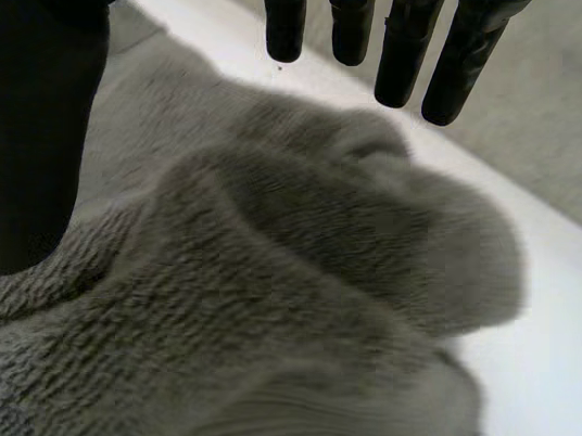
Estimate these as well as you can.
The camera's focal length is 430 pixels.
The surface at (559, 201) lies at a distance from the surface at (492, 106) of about 6.0 inches.
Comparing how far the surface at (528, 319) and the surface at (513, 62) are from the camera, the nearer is the surface at (528, 319).
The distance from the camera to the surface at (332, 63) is 26.1 inches.
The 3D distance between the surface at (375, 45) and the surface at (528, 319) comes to 17.0 inches.
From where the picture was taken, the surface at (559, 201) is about 22.7 inches away.
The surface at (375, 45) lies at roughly 24.6 inches from the camera.
